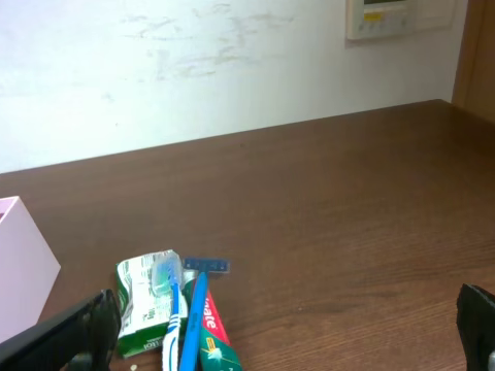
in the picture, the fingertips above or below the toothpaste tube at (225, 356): Above.
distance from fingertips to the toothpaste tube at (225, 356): 180 mm.
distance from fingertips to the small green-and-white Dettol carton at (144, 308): 213 mm.
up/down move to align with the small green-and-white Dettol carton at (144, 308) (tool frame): Down 130 mm.
